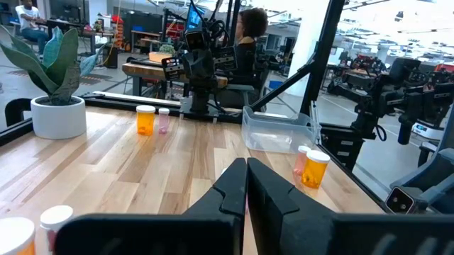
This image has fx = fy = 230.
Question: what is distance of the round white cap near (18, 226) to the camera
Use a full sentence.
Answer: Relative to the camera, the round white cap near (18, 226) sits at a depth of 8.3 inches.

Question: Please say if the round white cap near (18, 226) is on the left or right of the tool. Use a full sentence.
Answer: The side of the gripper that the round white cap near (18, 226) is on is the left.

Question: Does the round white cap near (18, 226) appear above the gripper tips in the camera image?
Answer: No.

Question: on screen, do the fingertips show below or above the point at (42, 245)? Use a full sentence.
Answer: The fingertips appear above the point at (42, 245) in the 2D image.

